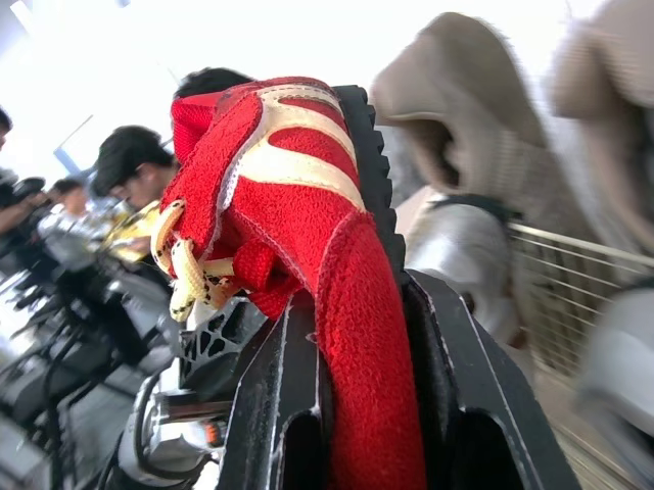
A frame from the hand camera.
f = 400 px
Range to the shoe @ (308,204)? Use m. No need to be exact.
0.08
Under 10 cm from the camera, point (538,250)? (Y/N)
N
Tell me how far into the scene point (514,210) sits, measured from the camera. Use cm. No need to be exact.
24
